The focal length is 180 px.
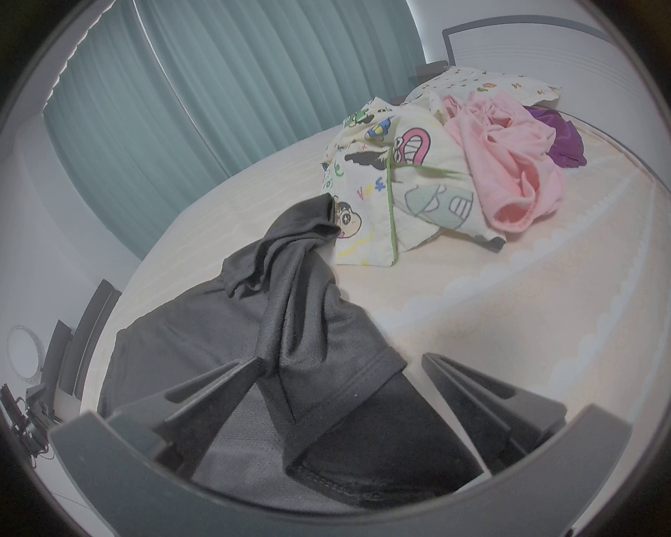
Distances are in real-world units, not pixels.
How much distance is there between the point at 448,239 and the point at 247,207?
1.206ft

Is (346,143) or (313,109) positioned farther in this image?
(313,109)

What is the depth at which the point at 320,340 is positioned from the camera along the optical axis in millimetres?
100

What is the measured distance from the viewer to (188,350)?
4.72 inches

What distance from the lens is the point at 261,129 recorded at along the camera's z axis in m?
1.028

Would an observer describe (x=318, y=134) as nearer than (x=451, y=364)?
No

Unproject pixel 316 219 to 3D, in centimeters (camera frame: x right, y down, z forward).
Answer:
(-1.7, -4.4, 16.0)

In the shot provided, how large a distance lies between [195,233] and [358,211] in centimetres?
47.6

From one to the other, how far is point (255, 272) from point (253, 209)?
229 mm

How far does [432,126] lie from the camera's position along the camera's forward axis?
12.3cm

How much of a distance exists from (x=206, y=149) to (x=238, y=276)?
1515mm

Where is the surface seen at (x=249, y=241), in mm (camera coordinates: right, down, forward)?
(-123, -39, 242)

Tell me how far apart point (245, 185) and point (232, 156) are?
3.015ft

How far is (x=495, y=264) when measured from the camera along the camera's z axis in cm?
10.1

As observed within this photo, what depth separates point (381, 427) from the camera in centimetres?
6.5

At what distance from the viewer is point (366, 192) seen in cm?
14.6

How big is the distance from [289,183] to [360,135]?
0.636ft

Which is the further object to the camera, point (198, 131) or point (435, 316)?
point (198, 131)

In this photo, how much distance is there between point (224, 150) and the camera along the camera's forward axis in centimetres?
105.8

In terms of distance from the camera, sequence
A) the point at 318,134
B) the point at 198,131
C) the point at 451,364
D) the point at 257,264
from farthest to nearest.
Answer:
the point at 198,131 > the point at 318,134 > the point at 257,264 > the point at 451,364

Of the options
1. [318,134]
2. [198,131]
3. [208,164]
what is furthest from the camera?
[208,164]

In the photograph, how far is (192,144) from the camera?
3.153ft

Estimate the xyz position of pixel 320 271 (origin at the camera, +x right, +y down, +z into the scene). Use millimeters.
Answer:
(-11, 2, 133)
